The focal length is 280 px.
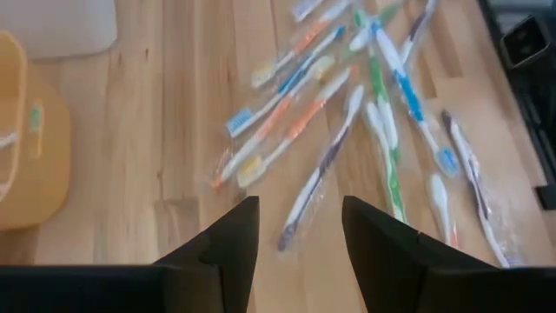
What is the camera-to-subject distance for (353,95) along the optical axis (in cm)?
29.1

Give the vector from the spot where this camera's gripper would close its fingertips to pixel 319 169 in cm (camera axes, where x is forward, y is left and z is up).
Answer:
(15.9, -2.7, 0.9)

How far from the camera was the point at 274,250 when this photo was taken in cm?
24.7

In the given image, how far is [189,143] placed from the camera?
26.8 cm

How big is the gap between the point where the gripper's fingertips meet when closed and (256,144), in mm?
165

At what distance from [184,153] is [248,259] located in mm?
204

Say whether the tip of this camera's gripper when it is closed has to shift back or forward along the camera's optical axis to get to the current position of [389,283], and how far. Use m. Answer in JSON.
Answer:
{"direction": "back", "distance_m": 0.038}

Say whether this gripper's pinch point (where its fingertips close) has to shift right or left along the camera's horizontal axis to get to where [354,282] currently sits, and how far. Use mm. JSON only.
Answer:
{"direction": "right", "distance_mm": 55}

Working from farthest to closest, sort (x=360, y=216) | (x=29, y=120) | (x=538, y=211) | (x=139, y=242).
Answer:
(x=538, y=211) > (x=139, y=242) > (x=29, y=120) > (x=360, y=216)

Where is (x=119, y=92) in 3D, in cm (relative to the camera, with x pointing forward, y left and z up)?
(27.6, 15.9, 6.6)

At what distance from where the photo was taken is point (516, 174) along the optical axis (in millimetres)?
296

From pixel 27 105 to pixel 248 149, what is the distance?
0.163 m

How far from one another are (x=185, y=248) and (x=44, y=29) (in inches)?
11.81

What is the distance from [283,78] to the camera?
0.966ft

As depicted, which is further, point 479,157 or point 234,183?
point 479,157

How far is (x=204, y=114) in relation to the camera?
0.279 meters

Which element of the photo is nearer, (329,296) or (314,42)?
(329,296)

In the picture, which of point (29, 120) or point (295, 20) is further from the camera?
point (295, 20)

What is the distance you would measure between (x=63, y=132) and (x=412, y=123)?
1.088 feet

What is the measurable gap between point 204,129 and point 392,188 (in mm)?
191

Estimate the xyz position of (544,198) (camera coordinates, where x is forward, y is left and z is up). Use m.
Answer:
(0.287, -0.272, -0.041)

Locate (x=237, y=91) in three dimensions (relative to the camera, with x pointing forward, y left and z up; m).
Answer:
(0.290, 0.044, 0.070)

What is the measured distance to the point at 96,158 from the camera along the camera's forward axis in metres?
0.254

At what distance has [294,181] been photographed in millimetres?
268

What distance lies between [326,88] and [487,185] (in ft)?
0.642

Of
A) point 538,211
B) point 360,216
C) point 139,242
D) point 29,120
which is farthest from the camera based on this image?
point 538,211

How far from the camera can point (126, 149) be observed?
26.0 centimetres
